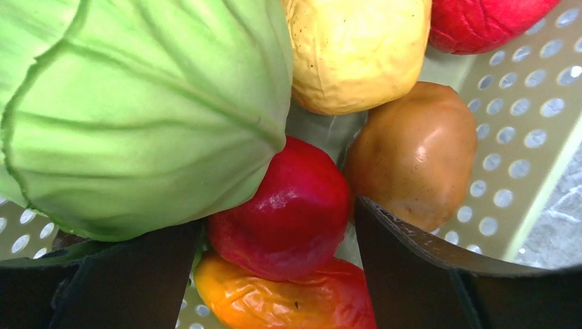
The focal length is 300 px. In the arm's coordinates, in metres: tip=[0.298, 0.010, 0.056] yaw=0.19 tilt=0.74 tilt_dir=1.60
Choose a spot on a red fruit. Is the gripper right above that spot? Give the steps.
Red fruit: at (281, 226)
Where the gripper would land: (278, 201)
Gap right in the picture ~ 0.001 m
Gap up in the picture ~ -0.007 m
Picture right, in the arm's axes = (cos(yaw), sin(yaw)) = (cos(0.19), sin(0.19)) = (0.982, 0.189)
Picture up, in the arm's axes = (-sin(yaw), cos(yaw)) = (-0.189, 0.982)
Move = gap right * picture right + gap up * picture up = 0.001 * (0.982, 0.189) + (-0.007) * (-0.189, 0.982) = (0.002, -0.007) m
Goal = tip + move = (0.298, 0.010) + (0.002, -0.007) = (0.300, 0.003) m
Distance to move = sqrt(0.002**2 + (-0.007)**2) = 0.007 m
Lined up (within 0.02 m)? 0.007 < 0.02, so yes
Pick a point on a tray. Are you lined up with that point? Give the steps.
Tray: at (521, 137)
Where the gripper would land: (278, 201)
Gap right in the picture ~ 0.114 m
Gap up in the picture ~ 0.034 m
Picture right, in the arm's axes = (cos(yaw), sin(yaw)) = (cos(0.19), sin(0.19)) = (0.982, 0.189)
Picture up, in the arm's axes = (-sin(yaw), cos(yaw)) = (-0.189, 0.982)
Move = gap right * picture right + gap up * picture up = 0.114 * (0.982, 0.189) + 0.034 * (-0.189, 0.982) = (0.106, 0.055) m
Goal = tip + move = (0.298, 0.010) + (0.106, 0.055) = (0.404, 0.065) m
Distance to move = sqrt(0.106**2 + 0.055**2) = 0.119 m
Lined up (within 0.02 m)? 0.119 >= 0.02, so no
